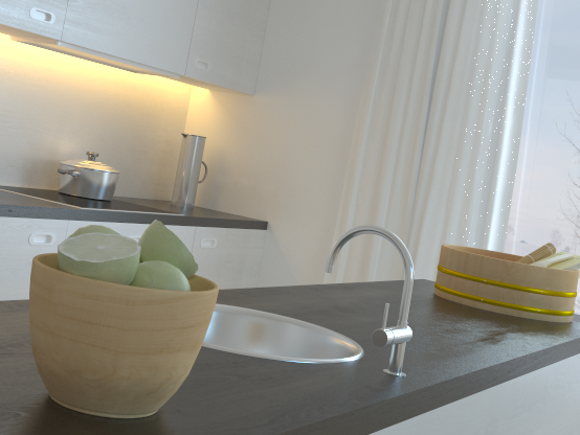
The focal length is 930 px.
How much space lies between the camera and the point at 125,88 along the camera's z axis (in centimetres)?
433

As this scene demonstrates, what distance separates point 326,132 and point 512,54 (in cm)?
95

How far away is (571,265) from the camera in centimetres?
270

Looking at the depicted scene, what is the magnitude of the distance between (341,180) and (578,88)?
1119 millimetres

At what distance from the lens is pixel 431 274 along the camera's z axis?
4.01 m

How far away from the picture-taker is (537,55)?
402cm

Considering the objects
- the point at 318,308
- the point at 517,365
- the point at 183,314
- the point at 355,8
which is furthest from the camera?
the point at 355,8

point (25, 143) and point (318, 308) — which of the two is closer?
point (318, 308)

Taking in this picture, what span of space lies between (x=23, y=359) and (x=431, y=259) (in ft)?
9.88

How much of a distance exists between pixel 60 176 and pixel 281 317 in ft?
7.76

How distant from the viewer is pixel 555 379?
7.02ft

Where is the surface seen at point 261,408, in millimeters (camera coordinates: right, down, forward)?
(-35, 221, 1125)

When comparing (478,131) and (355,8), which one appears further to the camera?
(355,8)

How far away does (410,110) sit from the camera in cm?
411

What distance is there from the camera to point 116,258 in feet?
3.07

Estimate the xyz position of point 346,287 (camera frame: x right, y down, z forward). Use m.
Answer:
(0.14, 0.18, 2.46)

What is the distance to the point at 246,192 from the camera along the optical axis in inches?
181

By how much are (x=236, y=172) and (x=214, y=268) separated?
0.63 metres

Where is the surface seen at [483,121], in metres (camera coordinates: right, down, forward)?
(0.81, -0.40, 3.93)

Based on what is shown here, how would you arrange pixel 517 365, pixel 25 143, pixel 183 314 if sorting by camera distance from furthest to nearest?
pixel 25 143 → pixel 517 365 → pixel 183 314

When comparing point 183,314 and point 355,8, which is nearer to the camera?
point 183,314

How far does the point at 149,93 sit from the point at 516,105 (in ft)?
5.71

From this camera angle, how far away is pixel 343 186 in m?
4.27
